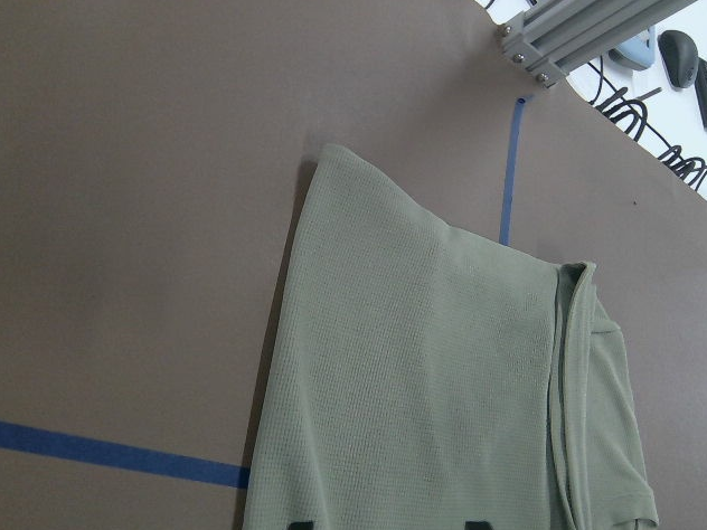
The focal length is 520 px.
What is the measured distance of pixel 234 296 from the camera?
280mm

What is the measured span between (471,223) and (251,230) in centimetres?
18.1

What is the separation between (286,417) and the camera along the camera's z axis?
272 millimetres

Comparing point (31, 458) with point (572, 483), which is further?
point (572, 483)

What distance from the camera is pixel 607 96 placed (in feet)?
2.245

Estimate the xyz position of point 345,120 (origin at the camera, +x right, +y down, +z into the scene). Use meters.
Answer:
(-0.006, -0.097, 0.349)

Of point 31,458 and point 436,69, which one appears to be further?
point 436,69

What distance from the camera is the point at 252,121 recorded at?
30.9 cm

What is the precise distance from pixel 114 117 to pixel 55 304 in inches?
3.89

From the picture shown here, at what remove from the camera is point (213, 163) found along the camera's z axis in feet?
0.951

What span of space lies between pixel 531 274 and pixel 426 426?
0.164m

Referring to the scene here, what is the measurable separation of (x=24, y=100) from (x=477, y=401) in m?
0.316

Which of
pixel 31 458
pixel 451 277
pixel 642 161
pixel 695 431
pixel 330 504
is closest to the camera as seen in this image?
pixel 31 458

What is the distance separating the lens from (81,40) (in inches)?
10.39

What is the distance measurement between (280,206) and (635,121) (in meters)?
0.529

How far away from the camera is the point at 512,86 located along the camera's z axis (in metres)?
0.462

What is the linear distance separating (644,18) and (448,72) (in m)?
0.152

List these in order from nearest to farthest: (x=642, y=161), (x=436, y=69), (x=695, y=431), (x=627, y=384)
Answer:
(x=436, y=69), (x=627, y=384), (x=695, y=431), (x=642, y=161)

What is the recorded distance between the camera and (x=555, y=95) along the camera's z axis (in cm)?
49.6

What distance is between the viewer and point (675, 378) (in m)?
0.516

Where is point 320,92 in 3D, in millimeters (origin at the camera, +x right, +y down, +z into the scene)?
(-22, -113, 342)

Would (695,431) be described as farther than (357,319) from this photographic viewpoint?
Yes

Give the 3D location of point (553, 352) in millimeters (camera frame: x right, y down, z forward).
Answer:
(161, 71, 418)
